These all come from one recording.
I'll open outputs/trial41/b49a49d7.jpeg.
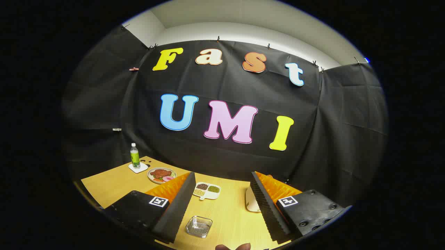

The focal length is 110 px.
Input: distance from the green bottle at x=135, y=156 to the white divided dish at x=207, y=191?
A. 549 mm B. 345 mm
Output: A
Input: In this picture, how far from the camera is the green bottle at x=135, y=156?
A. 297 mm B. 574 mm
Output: B
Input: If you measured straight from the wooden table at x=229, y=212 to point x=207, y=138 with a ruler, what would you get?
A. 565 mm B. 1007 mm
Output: A
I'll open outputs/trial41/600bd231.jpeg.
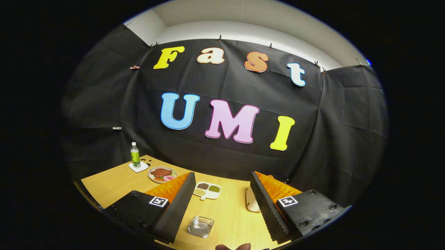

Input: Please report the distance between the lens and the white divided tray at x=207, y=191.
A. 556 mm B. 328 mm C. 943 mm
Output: A
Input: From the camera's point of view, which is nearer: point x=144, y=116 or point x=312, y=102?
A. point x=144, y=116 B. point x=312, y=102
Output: B
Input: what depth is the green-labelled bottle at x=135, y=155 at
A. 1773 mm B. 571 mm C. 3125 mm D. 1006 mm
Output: B
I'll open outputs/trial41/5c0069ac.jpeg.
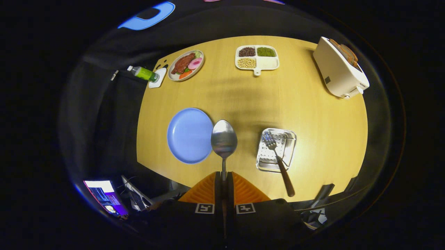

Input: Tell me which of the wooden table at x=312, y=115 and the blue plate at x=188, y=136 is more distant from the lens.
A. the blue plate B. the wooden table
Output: A
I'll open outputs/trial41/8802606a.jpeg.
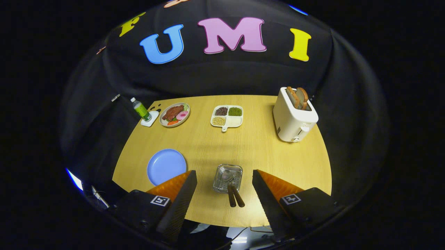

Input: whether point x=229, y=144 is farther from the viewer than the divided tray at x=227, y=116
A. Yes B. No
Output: B
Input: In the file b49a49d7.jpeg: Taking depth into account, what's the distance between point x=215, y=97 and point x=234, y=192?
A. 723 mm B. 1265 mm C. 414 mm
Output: A
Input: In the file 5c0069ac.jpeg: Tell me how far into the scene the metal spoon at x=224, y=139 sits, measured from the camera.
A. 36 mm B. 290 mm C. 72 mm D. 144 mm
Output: D
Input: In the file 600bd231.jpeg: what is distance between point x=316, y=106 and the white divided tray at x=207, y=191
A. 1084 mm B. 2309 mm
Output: A
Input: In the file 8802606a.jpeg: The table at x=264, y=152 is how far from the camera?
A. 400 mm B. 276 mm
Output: A
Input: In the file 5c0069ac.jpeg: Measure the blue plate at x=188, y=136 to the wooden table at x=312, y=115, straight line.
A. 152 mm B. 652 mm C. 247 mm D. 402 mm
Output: D
